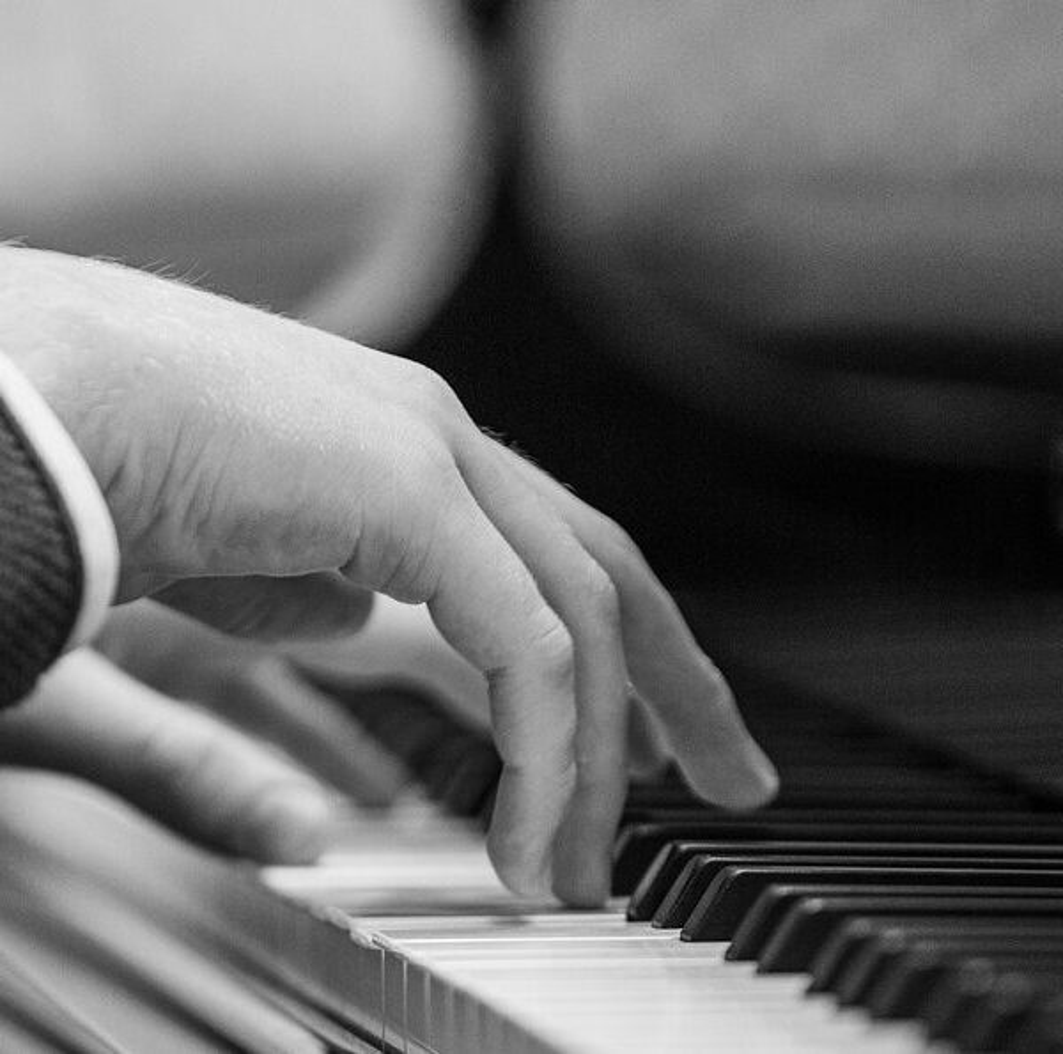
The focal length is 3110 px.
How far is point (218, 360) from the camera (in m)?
0.577
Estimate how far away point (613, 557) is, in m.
0.633
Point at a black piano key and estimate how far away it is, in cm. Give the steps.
Position in the image: (955, 996)
Edges: (927, 1035), (985, 961)
Size in pixels = √((985 − 927)² + (1035 − 961)²) = 94 px
Real size ≈ 1.5 cm
Distance from the camera = focal length × real size / size in pixels = 3110 × 1.5 / 94 = 49.6 cm
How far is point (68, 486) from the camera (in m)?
0.551
